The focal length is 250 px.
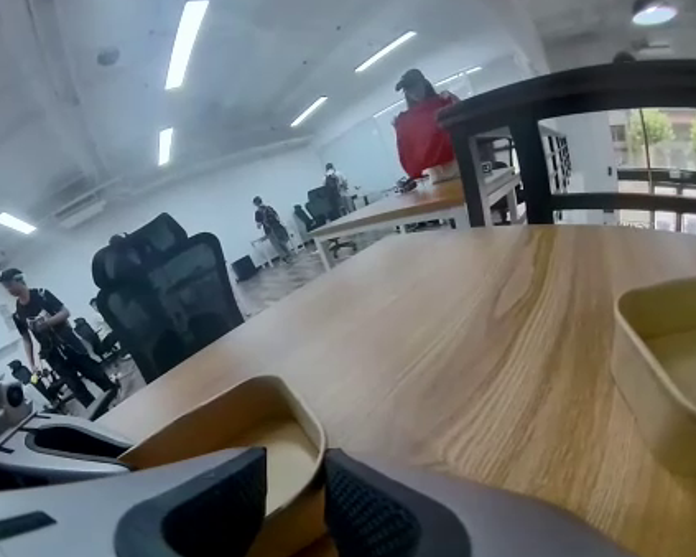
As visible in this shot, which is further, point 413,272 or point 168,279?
point 168,279

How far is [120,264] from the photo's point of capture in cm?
63.6

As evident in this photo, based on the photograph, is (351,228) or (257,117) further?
(257,117)

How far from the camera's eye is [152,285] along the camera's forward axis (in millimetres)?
685

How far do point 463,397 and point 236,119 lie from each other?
5890 millimetres

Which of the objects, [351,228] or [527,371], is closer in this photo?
[527,371]

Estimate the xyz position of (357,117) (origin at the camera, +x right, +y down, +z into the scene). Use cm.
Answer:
(29.7, -335.1, 496.6)

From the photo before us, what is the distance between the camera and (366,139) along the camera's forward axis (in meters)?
5.093

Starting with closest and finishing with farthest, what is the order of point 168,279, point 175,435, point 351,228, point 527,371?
point 175,435, point 527,371, point 168,279, point 351,228

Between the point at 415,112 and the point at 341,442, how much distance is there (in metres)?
2.015

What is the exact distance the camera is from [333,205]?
394.6 cm

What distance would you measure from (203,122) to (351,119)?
2.943 meters

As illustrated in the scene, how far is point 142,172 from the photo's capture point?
3.862 metres

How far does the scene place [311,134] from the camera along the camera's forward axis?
5.659 m

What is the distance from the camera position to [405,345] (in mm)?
231

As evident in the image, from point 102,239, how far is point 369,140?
18.547 ft

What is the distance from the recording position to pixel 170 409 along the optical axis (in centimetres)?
23.0

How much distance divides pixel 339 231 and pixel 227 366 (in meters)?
1.216

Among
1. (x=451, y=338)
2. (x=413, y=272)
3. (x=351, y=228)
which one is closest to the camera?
(x=451, y=338)

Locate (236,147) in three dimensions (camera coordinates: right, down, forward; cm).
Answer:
(-228.1, -293.0, 487.3)

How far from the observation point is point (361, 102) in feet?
15.660

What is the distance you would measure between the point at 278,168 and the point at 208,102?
2.082 meters

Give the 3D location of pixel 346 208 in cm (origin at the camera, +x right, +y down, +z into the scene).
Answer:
(-1.2, -120.6, 433.6)
